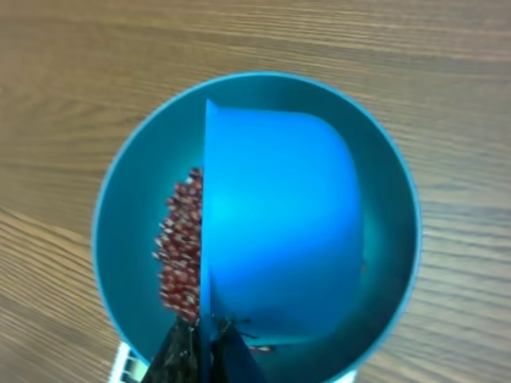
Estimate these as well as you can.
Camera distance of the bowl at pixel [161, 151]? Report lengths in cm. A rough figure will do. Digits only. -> 25
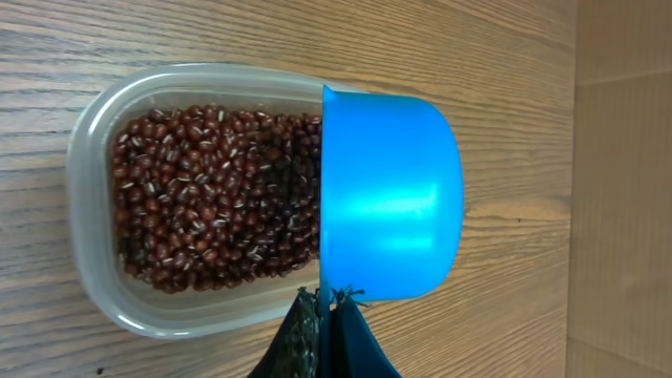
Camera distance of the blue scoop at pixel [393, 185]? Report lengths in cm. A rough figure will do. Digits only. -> 10
